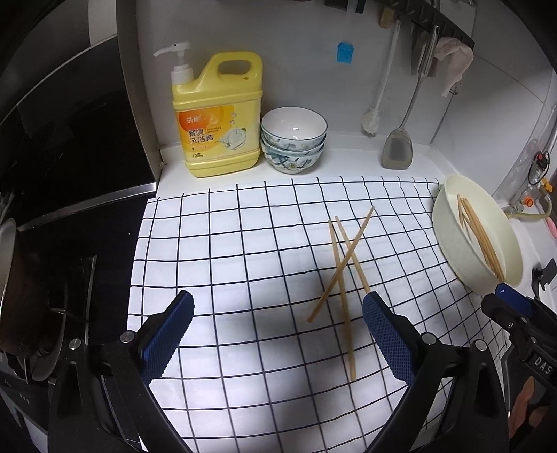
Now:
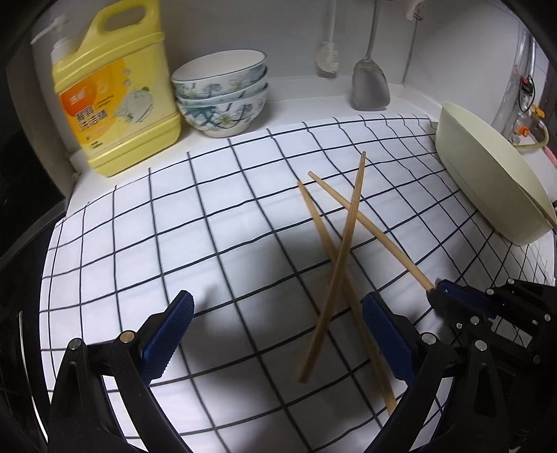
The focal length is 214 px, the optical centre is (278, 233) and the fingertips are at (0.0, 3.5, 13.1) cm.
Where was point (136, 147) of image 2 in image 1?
[226, 164]
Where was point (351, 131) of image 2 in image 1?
[371, 189]
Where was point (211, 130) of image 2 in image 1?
[280, 168]
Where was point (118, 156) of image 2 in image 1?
[211, 167]
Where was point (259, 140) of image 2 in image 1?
[311, 185]
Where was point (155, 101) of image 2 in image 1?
[247, 139]
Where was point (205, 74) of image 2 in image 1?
[286, 134]
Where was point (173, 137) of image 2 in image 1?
[252, 163]
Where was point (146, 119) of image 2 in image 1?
[239, 149]
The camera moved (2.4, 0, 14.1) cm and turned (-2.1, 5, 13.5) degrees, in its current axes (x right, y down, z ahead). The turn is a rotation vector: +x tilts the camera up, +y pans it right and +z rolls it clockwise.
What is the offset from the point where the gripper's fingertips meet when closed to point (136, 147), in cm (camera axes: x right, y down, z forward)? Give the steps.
Match in image 1: (226, 164)
Lens distortion: too large to triangulate
Depth ~ 20.7 cm
Right of the camera ~ -17.6 cm
Down from the camera ~ -10.7 cm
From the fingertips = (right, down, depth) - fingertips = (-17.6, -10.7, 20.7) - (0.0, 3.5, 13.1) = (-17.6, -14.2, 7.6) cm
Would closing now pinch that exact spot? no
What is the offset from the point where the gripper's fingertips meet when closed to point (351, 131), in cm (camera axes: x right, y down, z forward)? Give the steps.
Match in image 1: (371, 189)
Lens distortion: too large to triangulate
Depth ~ 24.7 cm
Right of the camera ~ 9.6 cm
Down from the camera ~ -13.3 cm
From the fingertips = (right, down, depth) - fingertips = (9.6, -13.3, 24.7) - (0.0, 3.5, 13.1) = (9.6, -16.8, 11.6) cm
Would closing now pinch that exact spot? no
